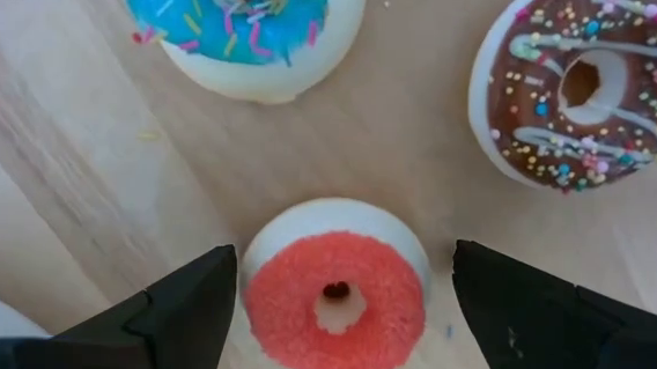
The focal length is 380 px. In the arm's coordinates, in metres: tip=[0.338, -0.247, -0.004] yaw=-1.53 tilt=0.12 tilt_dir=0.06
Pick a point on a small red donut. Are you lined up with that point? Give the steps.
Small red donut: pixel (337, 310)
Going straight down, the gripper lands at: (341, 251)
Error right in the image ≈ -0.003 m
Error up in the image ≈ -0.008 m
Image right, in the arm's axes = (cos(yaw), sin(yaw)) = (cos(-1.53), sin(-1.53)) = (0.041, -0.999)
Image up, in the arm's axes = (-sin(yaw), cos(yaw)) = (0.999, 0.041)
Move = error right * image right + error up * image up = -0.003 * (0.041, -0.999) + (-0.008) * (0.999, 0.041) = (-0.008, 0.003) m
New position = tip + move = (0.338, -0.247) + (-0.008, 0.003) = (0.330, -0.244) m
Distance to move = sqrt((-0.008)^2 + 0.003^2) = 0.009 m
Lined up (within 0.02 m)? 0.009 < 0.02, so yes
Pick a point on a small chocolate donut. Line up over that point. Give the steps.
Small chocolate donut: pixel (576, 79)
Going straight down, the gripper lands at: (341, 251)
Error right in the image ≈ 0.053 m
Error up in the image ≈ 0.048 m
Image right, in the arm's axes = (cos(yaw), sin(yaw)) = (cos(-1.53), sin(-1.53)) = (0.041, -0.999)
Image up, in the arm's axes = (-sin(yaw), cos(yaw)) = (0.999, 0.041)
Move = error right * image right + error up * image up = 0.053 * (0.041, -0.999) + 0.048 * (0.999, 0.041) = (0.050, -0.051) m
New position = tip + move = (0.338, -0.247) + (0.050, -0.051) = (0.388, -0.298) m
Distance to move = sqrt(0.050^2 + (-0.051)^2) = 0.071 m
Lined up to begin with (within 0.02 m)? 0.071 >= 0.02, so no
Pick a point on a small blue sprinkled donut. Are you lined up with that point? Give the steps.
Small blue sprinkled donut: pixel (246, 21)
Going straight down, the gripper lands at: (341, 251)
Error right in the image ≈ -0.022 m
Error up in the image ≈ 0.059 m
Image right, in the arm's axes = (cos(yaw), sin(yaw)) = (cos(-1.53), sin(-1.53)) = (0.041, -0.999)
Image up, in the arm's axes = (-sin(yaw), cos(yaw)) = (0.999, 0.041)
Move = error right * image right + error up * image up = -0.022 * (0.041, -0.999) + 0.059 * (0.999, 0.041) = (0.058, 0.024) m
New position = tip + move = (0.338, -0.247) + (0.058, 0.024) = (0.396, -0.223) m
Distance to move = sqrt(0.058^2 + 0.024^2) = 0.063 m
Lined up (within 0.02 m)? 0.063 >= 0.02, so no
